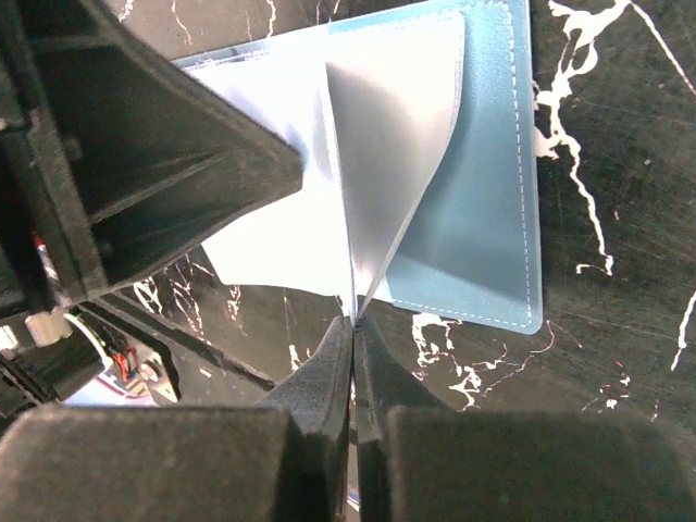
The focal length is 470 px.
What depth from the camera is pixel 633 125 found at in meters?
0.115

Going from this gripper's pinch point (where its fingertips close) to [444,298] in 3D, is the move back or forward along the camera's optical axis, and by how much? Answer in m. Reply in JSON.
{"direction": "forward", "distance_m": 0.032}

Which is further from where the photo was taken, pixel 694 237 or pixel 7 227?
pixel 694 237

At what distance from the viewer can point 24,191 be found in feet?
0.330

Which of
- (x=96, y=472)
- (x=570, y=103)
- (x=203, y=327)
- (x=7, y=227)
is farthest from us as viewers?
(x=203, y=327)

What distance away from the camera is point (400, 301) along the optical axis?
19.5 centimetres

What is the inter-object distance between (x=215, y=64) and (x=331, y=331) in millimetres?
116

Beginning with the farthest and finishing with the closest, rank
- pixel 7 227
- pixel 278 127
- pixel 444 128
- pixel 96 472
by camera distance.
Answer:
pixel 278 127 → pixel 444 128 → pixel 7 227 → pixel 96 472

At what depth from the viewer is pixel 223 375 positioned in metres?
0.347

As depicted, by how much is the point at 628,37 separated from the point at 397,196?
0.257ft

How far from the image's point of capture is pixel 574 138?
12.5cm

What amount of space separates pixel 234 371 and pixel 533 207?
0.253 meters

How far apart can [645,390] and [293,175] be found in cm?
14.1

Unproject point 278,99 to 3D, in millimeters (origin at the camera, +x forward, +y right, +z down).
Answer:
(166, -24, -56)

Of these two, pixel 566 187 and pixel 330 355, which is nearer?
pixel 330 355

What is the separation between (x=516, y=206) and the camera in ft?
0.471

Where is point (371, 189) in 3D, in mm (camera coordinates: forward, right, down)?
(164, 8, -25)

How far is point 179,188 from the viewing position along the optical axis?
5.53 inches

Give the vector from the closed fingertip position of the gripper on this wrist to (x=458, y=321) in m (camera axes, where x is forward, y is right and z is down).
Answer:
(0.036, 0.042, 0.003)

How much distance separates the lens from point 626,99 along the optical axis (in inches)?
4.46

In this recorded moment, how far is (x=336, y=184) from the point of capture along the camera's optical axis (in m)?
0.167

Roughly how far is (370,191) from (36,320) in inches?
4.11

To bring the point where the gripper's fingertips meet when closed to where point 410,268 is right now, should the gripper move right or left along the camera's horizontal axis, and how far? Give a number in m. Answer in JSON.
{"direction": "right", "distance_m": 0.022}

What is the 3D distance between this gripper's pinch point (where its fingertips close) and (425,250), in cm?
4.3

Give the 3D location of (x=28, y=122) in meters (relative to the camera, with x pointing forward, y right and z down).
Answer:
(0.093, -0.062, -0.027)

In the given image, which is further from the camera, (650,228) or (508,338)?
(508,338)

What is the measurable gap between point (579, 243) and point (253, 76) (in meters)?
0.123
